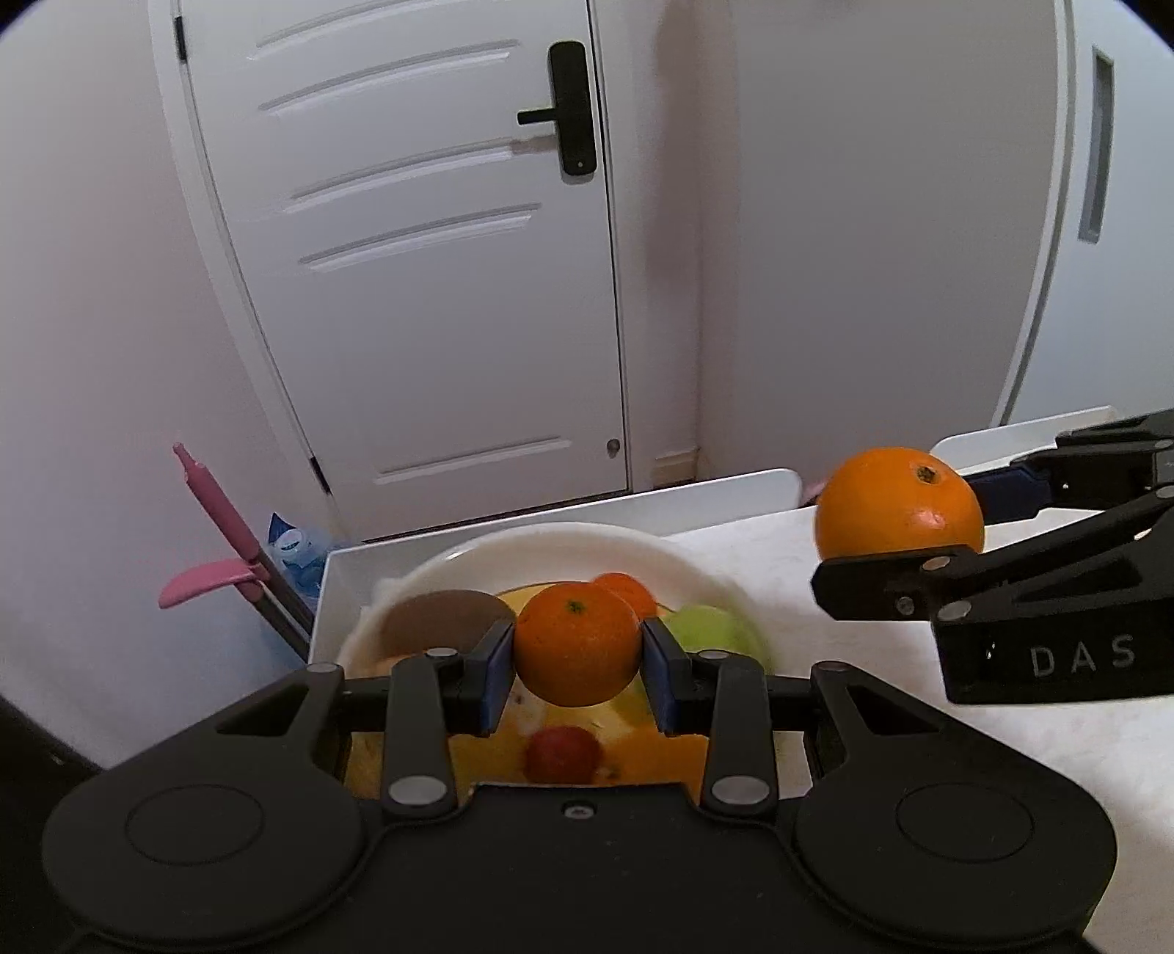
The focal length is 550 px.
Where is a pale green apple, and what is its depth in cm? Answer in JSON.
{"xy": [707, 627], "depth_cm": 20.6}
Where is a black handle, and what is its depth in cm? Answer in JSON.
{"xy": [568, 109], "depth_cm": 81.0}
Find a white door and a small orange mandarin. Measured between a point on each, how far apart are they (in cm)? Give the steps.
White door: at (433, 241), depth: about 95.5 cm
Small orange mandarin: at (577, 643), depth: about 13.2 cm
Difference in the image plane: about 62.3 cm
Depth difference = 95.5 - 13.2 = 82.3 cm
Straight-line distance = sqrt(difference in the image plane^2 + depth difference^2) = sqrt(62.3^2 + 82.3^2) = 103.2 cm
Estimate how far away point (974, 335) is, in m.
0.414
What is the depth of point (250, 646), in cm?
87.5
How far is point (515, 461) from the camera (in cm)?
134.8
